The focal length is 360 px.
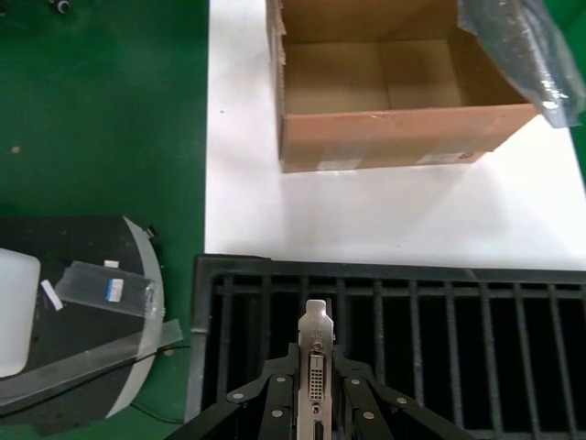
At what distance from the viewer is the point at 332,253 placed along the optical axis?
20.29 inches

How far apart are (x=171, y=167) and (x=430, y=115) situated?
41.50 inches

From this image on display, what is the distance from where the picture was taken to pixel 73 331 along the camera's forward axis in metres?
0.89

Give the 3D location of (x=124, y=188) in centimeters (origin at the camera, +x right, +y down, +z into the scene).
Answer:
(-59.5, -11.8, 124.3)

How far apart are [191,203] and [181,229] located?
0.324 feet

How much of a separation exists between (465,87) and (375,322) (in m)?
0.42

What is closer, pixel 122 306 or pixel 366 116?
pixel 366 116

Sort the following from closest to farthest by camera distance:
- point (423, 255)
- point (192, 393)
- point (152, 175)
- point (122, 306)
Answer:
1. point (192, 393)
2. point (423, 255)
3. point (122, 306)
4. point (152, 175)

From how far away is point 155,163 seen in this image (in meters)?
1.27

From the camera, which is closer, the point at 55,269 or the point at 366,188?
the point at 366,188

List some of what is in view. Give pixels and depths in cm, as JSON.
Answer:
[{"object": "box", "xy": [404, 138], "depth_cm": 45.7}]

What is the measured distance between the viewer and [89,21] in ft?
4.61

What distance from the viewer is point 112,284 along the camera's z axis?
3.043 feet

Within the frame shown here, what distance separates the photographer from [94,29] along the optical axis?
139.7 cm

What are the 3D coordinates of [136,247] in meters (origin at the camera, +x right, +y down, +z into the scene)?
(-0.423, 0.068, 0.956)

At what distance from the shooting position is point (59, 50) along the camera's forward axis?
1.36 m

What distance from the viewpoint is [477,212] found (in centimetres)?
54.6

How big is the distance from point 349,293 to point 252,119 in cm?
32.5
